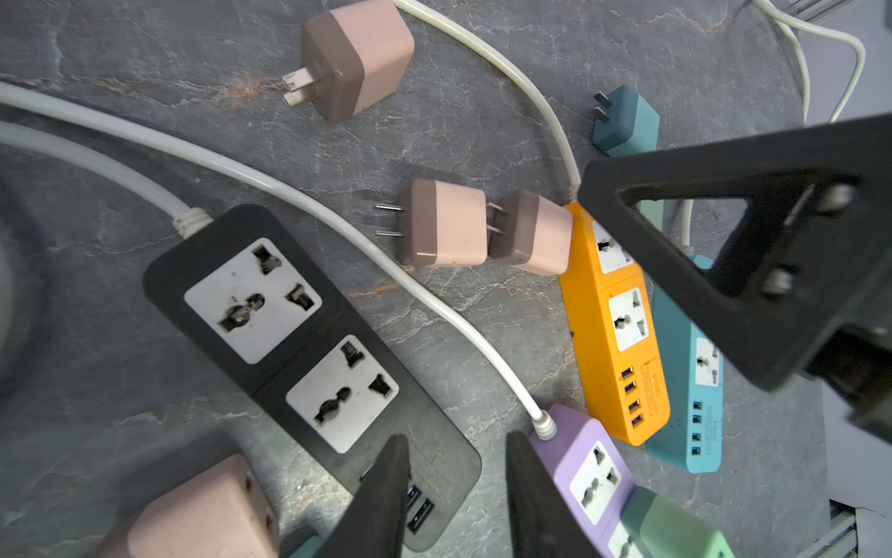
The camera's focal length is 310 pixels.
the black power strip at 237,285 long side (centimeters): 15.7
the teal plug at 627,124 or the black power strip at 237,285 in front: black power strip
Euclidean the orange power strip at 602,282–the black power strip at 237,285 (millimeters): 199
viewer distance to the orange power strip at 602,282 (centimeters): 20.4
